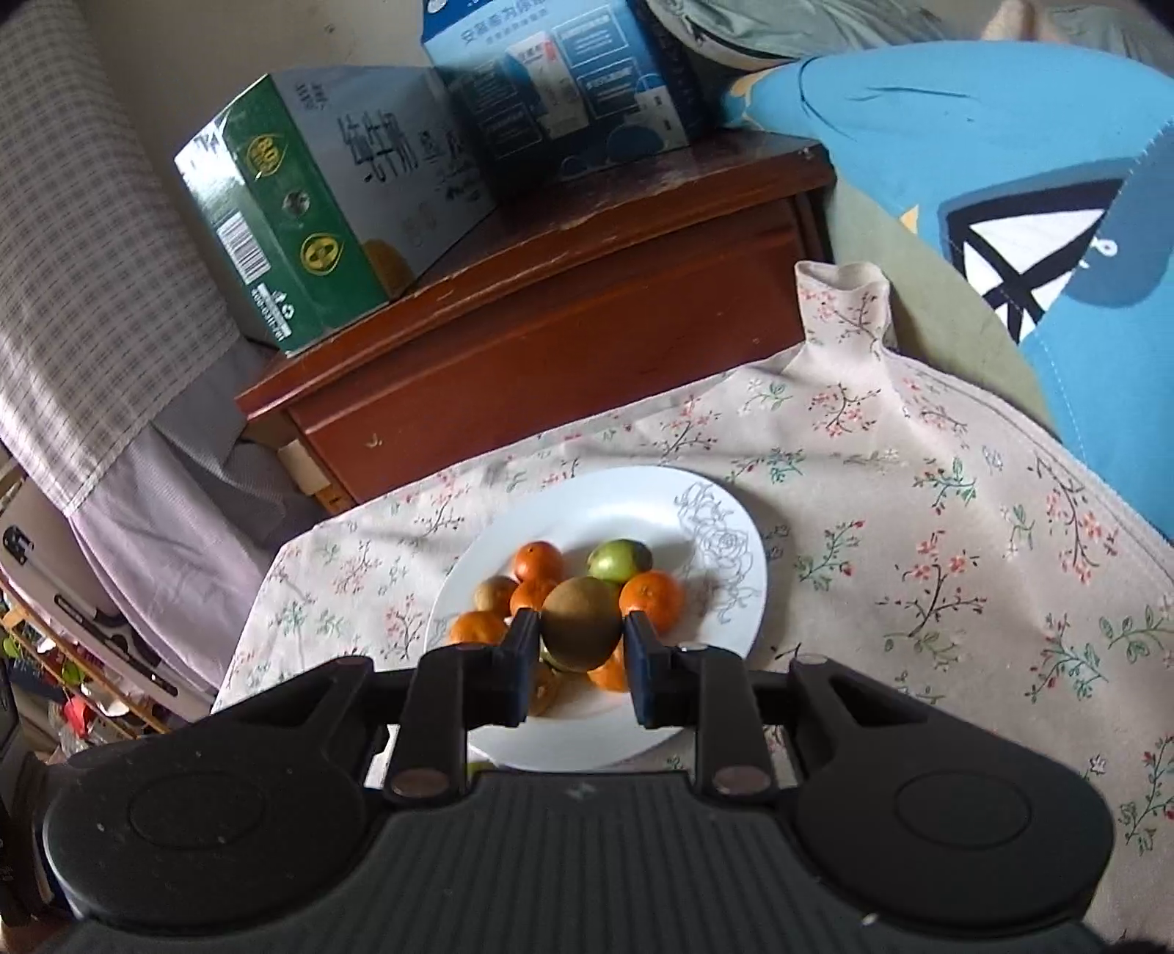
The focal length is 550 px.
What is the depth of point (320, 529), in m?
0.49
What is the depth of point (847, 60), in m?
0.20
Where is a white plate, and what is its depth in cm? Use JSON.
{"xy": [698, 534], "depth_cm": 30.4}
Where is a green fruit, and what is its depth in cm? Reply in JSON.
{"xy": [580, 610], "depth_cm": 13.8}
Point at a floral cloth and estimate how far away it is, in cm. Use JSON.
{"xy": [947, 555], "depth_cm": 23.3}
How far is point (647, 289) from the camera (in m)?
0.36
